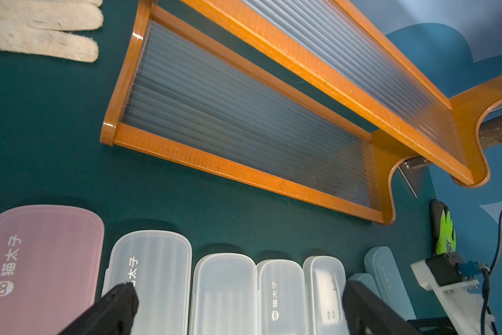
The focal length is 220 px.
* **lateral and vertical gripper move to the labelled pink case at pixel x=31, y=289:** Left: 0.15 metres; down: 0.06 metres
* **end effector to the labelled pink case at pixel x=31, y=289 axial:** 0.04 metres
